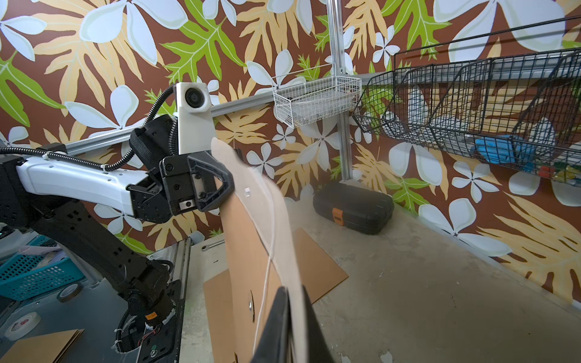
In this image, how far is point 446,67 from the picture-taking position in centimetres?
43.6

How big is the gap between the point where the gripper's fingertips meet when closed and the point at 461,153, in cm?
40.3

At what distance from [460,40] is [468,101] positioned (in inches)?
4.55

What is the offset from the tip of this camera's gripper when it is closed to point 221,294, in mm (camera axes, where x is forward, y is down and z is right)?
(458, 236, -184)

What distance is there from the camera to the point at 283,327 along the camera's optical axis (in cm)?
7.4

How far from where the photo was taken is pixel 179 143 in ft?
0.85

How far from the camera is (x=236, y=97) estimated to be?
698mm

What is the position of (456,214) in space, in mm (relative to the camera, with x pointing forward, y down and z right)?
(555, 85, 455)

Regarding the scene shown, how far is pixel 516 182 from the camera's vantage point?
0.41m

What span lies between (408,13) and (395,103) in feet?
0.66

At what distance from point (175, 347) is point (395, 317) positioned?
48.6cm

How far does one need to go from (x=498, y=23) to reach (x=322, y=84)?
1.631 ft

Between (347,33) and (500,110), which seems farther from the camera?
(347,33)

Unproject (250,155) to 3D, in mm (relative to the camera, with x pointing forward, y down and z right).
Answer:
(790, -93, -151)

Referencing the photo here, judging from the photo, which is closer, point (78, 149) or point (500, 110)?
point (500, 110)

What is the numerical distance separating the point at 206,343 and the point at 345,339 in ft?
1.73

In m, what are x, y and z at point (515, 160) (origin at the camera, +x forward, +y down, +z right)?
(0.287, -0.027, 0.319)

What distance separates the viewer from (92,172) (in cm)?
31.9

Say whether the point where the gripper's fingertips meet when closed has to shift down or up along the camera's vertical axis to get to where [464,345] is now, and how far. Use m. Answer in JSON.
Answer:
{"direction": "down", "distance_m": 0.221}

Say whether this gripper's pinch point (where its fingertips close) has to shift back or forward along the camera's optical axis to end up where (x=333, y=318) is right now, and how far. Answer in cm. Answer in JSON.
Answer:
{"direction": "back", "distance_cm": 2.2}

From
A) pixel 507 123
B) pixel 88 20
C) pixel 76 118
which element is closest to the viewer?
pixel 507 123

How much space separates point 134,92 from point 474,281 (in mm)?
972

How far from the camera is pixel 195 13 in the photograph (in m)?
0.58

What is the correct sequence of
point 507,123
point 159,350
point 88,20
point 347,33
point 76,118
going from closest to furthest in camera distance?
point 507,123, point 159,350, point 88,20, point 76,118, point 347,33

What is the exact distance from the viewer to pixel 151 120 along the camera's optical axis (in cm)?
30.8

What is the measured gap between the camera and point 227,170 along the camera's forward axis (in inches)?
8.53

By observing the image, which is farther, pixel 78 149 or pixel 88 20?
pixel 78 149
